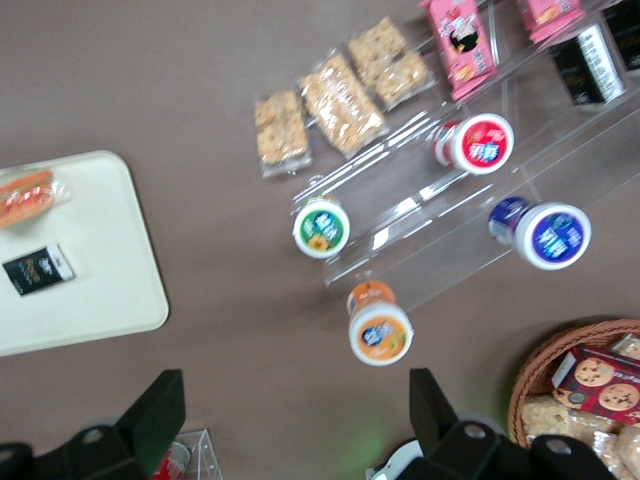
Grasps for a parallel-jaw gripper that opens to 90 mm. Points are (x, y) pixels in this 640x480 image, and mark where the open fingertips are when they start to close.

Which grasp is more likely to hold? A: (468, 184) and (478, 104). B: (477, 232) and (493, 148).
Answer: A

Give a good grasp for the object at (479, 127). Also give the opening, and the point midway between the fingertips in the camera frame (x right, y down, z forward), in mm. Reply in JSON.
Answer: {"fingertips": [[472, 182], [473, 105]], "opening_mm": 76, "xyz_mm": [152, -98, 393]}

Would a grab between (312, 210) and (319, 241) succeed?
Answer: No

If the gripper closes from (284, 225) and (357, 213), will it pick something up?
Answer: Yes

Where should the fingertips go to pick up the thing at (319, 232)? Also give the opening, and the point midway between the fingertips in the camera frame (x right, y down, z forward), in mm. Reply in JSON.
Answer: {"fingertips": [[286, 222], [356, 227]], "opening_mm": 75, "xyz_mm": [-3, -16, 409]}

